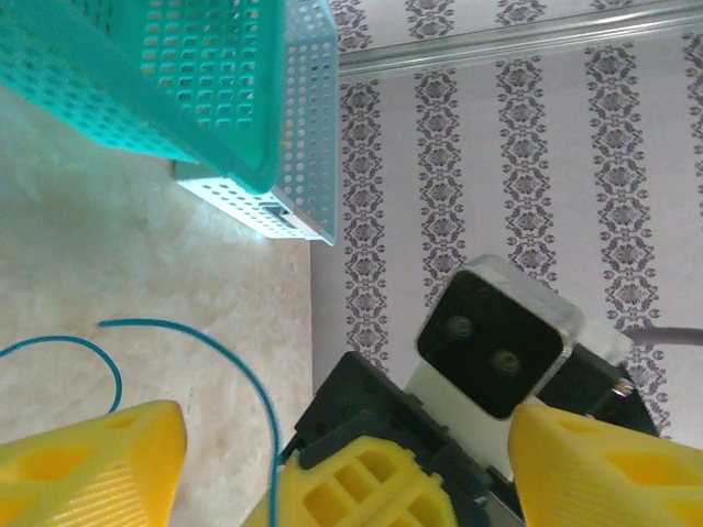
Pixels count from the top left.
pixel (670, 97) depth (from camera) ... 657 mm
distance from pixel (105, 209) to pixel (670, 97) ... 777 mm
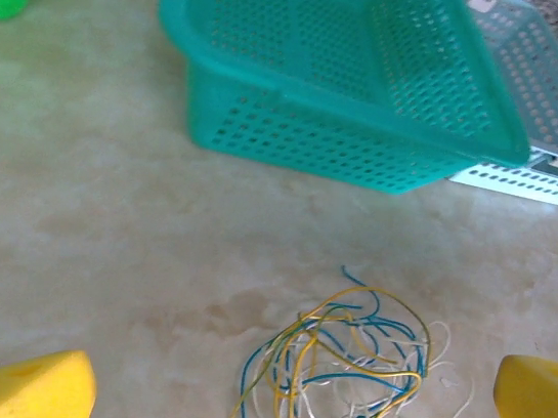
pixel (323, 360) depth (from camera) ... 251 mm
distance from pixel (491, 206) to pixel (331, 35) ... 253 mm
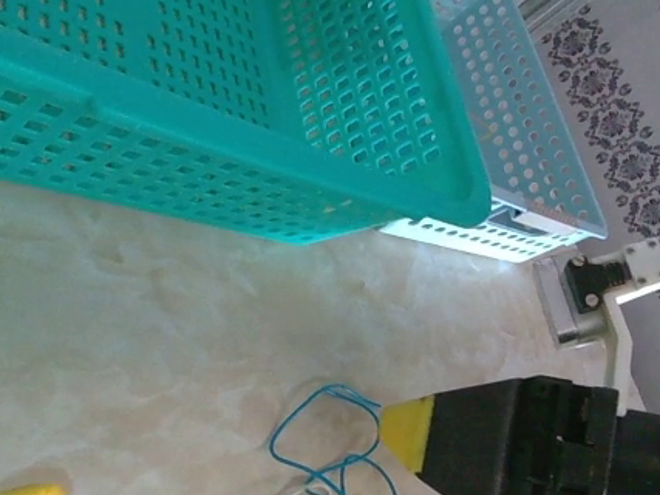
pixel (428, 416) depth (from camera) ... 246 mm
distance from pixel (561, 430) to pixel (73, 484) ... 184 mm
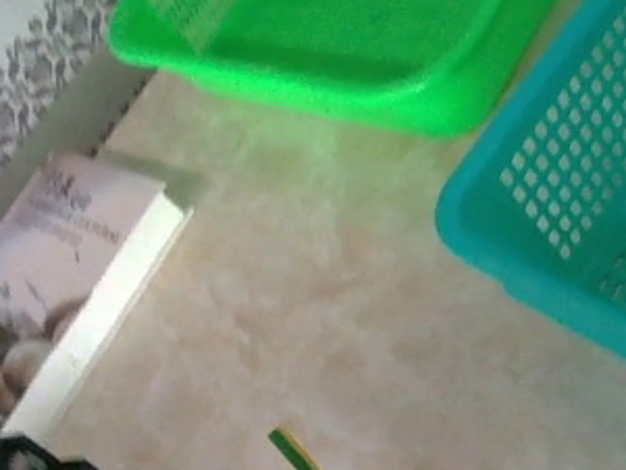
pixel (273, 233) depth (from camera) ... 610 mm
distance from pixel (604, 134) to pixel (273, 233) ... 255 mm
